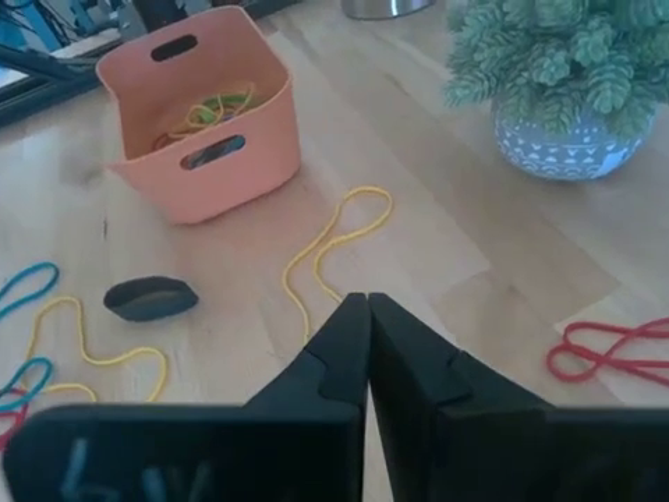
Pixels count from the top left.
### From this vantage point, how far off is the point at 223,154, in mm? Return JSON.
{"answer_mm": 318}

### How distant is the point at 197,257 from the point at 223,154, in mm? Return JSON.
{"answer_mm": 78}

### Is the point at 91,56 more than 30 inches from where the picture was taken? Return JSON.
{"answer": false}

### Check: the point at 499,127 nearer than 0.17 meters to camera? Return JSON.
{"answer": false}

